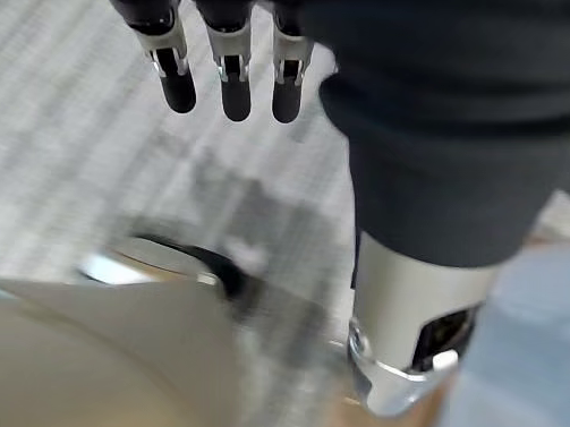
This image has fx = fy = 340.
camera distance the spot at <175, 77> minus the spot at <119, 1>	5.8 centimeters
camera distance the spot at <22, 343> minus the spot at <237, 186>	-42.8 centimeters
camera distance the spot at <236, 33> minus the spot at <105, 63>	-42.1 centimeters
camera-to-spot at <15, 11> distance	55.4 centimeters
